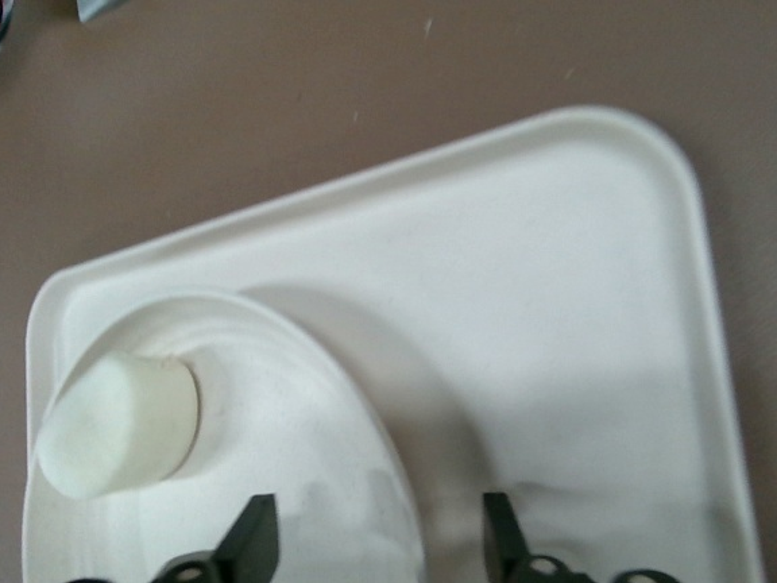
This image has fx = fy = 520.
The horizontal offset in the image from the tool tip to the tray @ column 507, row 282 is 0.04 m right.
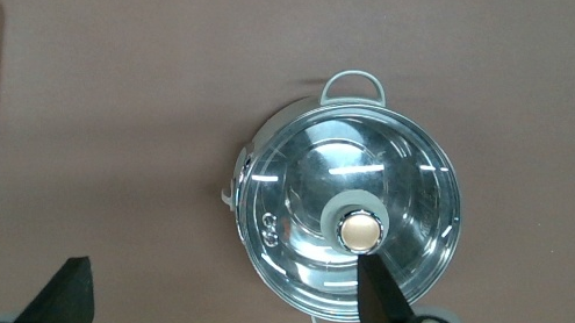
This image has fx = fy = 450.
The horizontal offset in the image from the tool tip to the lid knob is 0.11 m right.
